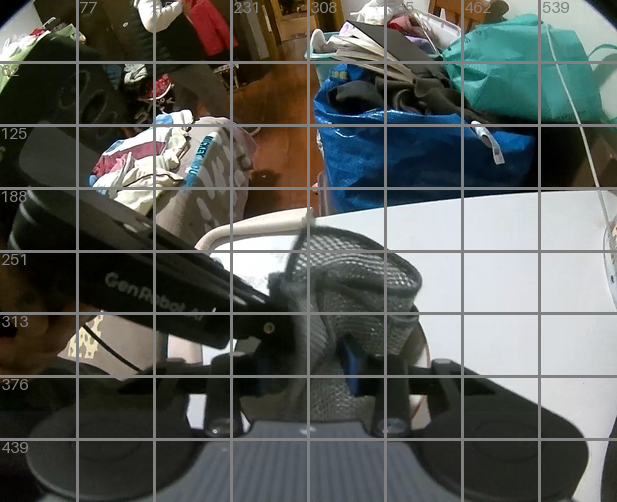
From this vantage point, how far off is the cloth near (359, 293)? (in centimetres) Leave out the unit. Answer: 13.3
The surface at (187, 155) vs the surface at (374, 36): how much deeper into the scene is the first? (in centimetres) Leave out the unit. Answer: 54.3
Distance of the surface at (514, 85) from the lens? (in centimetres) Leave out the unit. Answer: 27.1
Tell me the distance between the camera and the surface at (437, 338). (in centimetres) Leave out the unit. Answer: 20.9
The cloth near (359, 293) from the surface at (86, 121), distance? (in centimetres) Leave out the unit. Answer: 16.0
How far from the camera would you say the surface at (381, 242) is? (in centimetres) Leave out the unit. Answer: 26.7
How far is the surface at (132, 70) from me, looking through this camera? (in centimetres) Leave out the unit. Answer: 178.1
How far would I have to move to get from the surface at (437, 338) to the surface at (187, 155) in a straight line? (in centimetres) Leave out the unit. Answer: 95.5
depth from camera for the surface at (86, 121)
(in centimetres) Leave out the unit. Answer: 9.3
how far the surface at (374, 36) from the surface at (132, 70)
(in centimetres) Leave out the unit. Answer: 270.3
